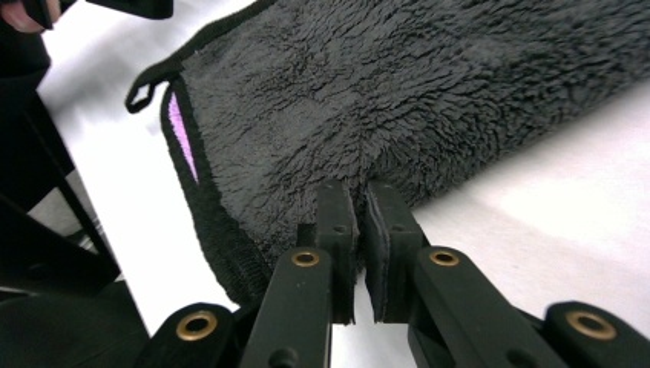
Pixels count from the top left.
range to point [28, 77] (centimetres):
22.7
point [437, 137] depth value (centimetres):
10.0
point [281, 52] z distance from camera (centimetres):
17.2
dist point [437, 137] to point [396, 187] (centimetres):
2.0
